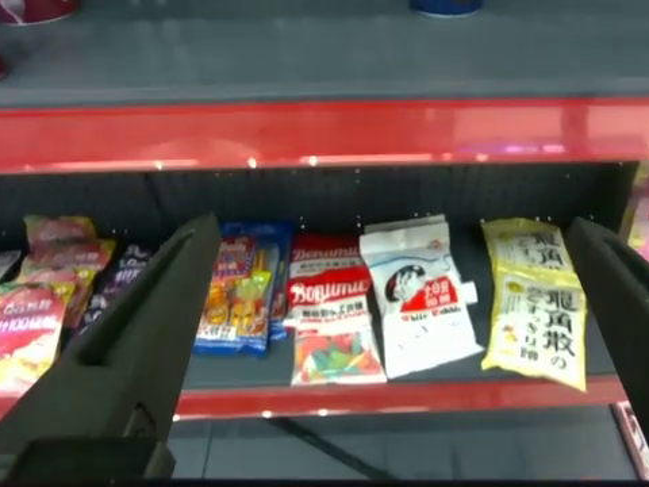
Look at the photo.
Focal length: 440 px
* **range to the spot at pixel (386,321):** 61.2 cm
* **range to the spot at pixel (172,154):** 30.6 cm
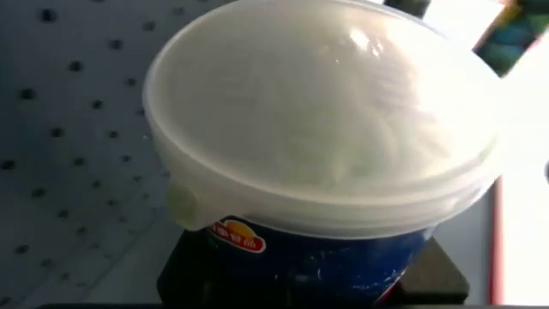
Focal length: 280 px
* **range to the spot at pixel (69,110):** 15.7 cm
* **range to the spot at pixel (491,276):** 25.1 cm
